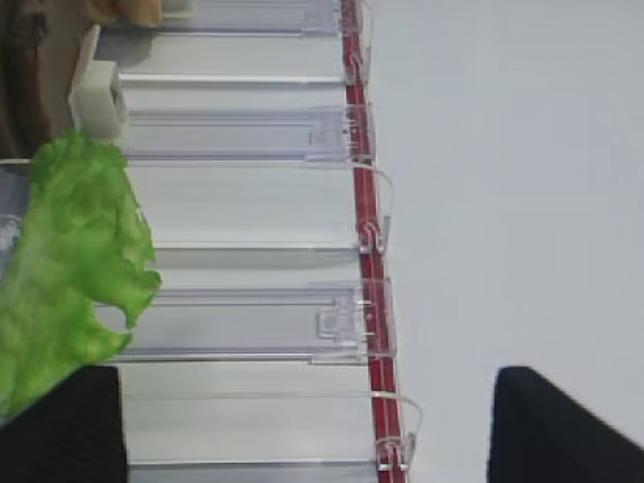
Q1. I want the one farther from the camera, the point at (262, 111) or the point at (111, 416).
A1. the point at (262, 111)

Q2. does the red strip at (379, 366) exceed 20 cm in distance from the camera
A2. yes

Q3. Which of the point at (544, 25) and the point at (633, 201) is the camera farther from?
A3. the point at (544, 25)

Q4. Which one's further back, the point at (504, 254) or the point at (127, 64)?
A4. the point at (127, 64)

